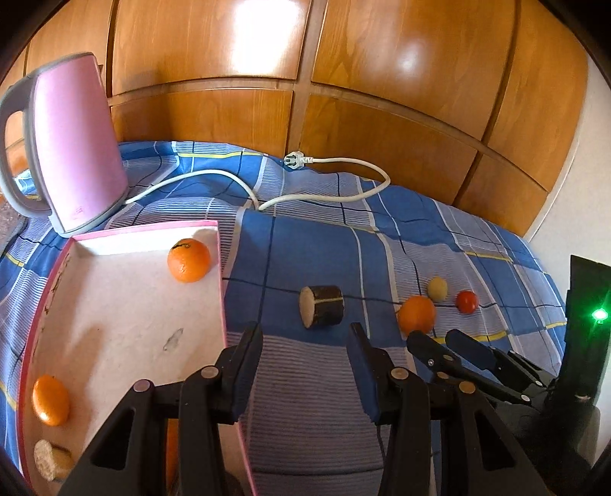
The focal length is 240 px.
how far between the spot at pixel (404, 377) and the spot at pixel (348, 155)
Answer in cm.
39.8 cm
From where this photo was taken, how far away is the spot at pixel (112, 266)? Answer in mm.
183 mm
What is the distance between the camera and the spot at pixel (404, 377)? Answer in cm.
7.2 cm
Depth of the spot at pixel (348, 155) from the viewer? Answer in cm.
38.6 cm
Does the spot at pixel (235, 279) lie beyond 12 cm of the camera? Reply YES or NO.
YES
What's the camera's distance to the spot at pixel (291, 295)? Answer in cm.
21.1 cm
